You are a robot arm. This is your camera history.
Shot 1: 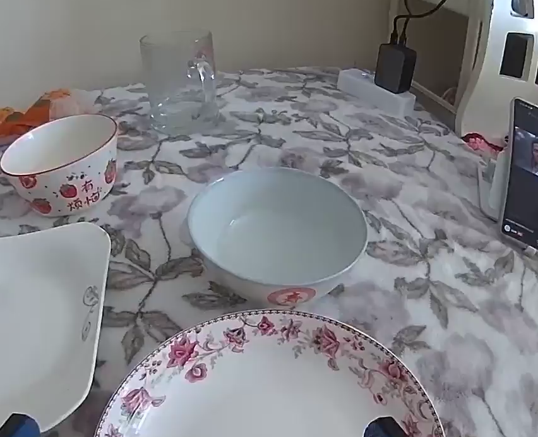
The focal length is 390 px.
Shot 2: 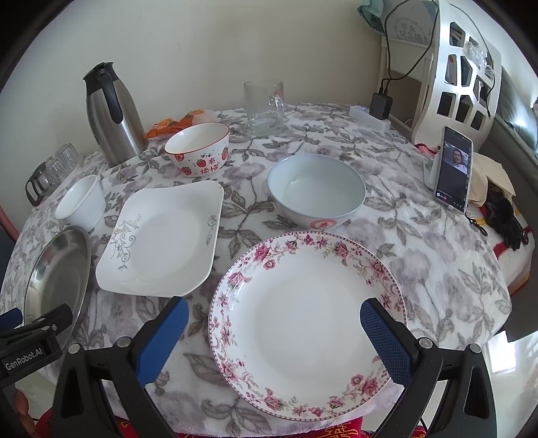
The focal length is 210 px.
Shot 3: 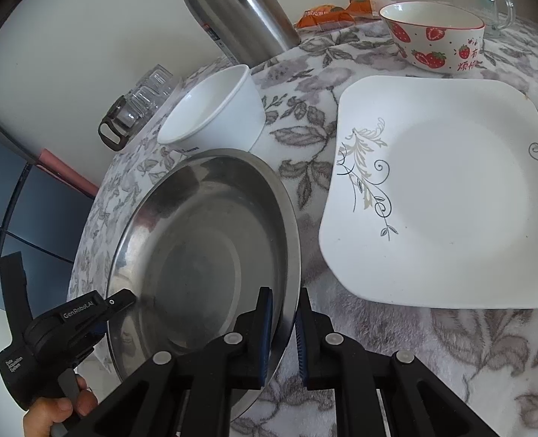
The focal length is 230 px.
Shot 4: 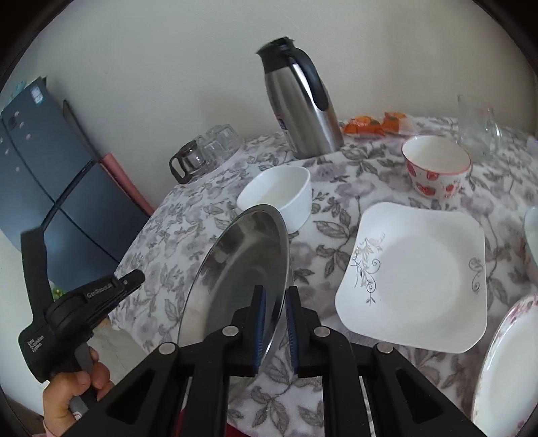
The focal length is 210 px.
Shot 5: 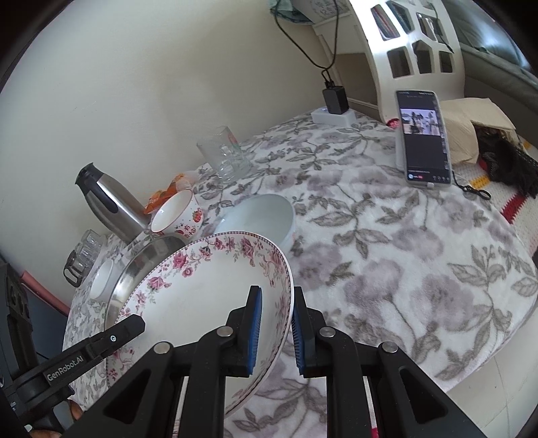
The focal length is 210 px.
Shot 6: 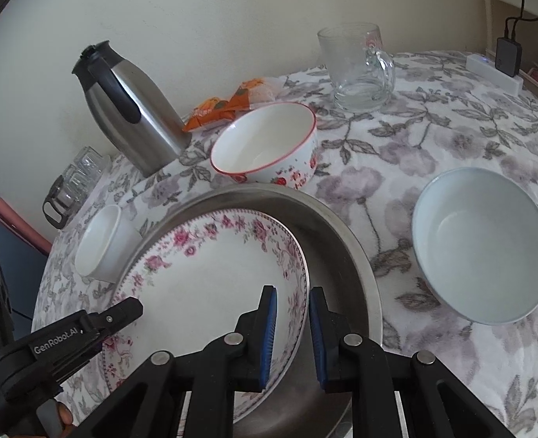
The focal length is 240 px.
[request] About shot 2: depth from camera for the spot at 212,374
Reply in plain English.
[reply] 6.1 inches or so.
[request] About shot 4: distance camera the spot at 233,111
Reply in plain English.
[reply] Depth: 24.8 inches.
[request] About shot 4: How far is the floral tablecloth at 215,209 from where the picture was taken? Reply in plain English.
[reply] The camera is 17.4 inches from the floral tablecloth at 215,209.
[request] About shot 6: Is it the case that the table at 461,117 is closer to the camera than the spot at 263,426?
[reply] no
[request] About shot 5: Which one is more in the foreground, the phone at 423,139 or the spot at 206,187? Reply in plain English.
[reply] The phone at 423,139, by the look of it.
